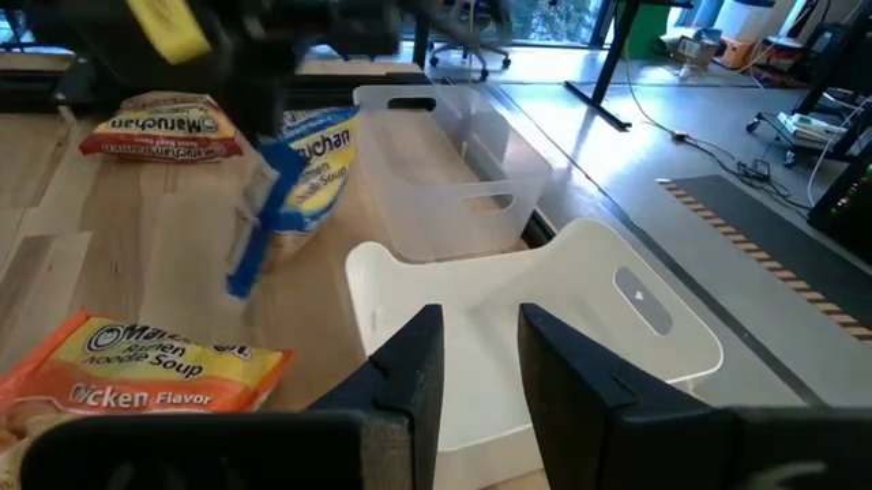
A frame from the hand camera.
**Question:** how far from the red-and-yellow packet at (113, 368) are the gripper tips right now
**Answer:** 22.0 centimeters

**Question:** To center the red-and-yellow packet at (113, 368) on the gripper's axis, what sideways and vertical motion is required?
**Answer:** 18.1 centimeters left, 8.3 centimeters down

